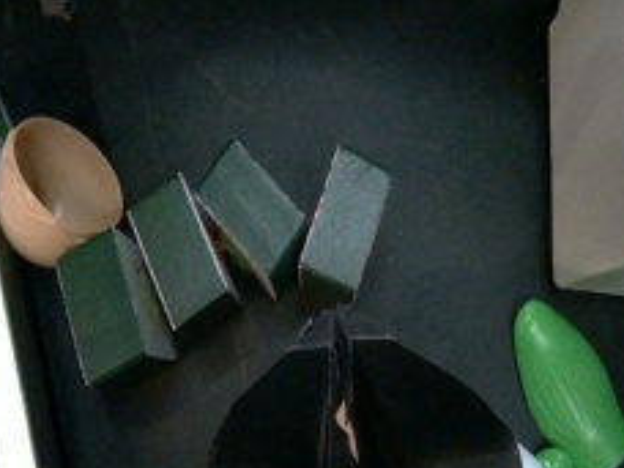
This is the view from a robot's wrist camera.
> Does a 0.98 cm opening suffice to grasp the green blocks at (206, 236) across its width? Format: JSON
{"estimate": false}
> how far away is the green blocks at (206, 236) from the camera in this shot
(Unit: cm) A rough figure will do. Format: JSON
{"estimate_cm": 15}
